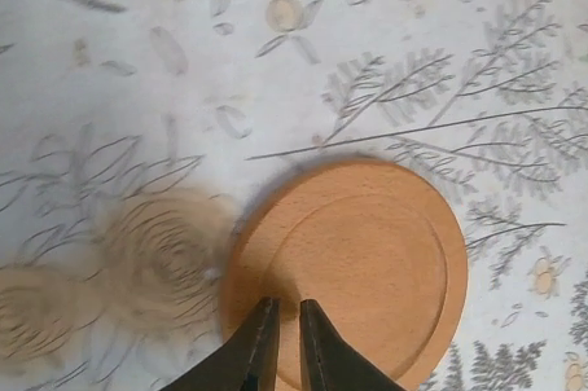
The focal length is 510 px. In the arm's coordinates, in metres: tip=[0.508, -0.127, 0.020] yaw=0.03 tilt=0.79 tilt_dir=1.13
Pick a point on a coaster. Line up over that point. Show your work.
Coaster: pixel (356, 237)
Spot straight below the gripper: (279, 303)
Offset right in the image ≈ 0.026 m
Offset up in the image ≈ 0.018 m
Image right, in the arm's axes = (cos(yaw), sin(yaw)) = (cos(0.03), sin(0.03)) = (1.000, 0.030)
Image up, in the arm's axes = (-sin(yaw), cos(yaw)) = (-0.030, 1.000)
Move = offset right × image right + offset up × image up = 0.026 × (1.000, 0.030) + 0.018 × (-0.030, 1.000) = (0.025, 0.019) m
Target = tip + move = (0.508, -0.127) + (0.025, 0.019) = (0.533, -0.108) m
Distance to move = √(0.025² + 0.019²) = 0.031 m
Lined up before moving (within 0.02 m)? 0.031 ≥ 0.02, so no
